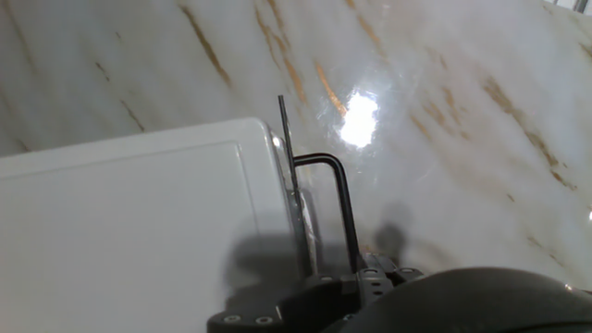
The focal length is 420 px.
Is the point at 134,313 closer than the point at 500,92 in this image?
Yes

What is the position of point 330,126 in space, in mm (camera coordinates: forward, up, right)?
(396, 40, 27)

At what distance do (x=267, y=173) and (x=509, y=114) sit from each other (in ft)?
0.954

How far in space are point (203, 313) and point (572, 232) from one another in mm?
353

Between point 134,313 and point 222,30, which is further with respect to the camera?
point 222,30

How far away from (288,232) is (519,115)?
0.973 feet

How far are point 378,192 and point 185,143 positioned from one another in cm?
23.8

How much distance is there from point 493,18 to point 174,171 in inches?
13.38

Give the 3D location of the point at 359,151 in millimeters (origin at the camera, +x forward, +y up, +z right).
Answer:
(395, 16, 54)

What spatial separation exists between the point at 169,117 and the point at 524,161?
13.20 inches

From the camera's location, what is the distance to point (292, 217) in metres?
0.201

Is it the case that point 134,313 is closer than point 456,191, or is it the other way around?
point 134,313

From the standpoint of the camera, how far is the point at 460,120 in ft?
1.287

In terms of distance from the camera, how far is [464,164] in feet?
1.285

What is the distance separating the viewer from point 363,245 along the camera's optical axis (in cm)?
39.4

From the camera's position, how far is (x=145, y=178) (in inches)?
7.72

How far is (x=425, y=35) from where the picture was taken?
39.4 centimetres

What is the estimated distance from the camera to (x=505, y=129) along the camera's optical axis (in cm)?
39.1

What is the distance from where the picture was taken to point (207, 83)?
0.400m

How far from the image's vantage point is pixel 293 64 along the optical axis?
39.8 cm

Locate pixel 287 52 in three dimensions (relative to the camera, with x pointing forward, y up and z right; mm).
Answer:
(398, 110, -14)
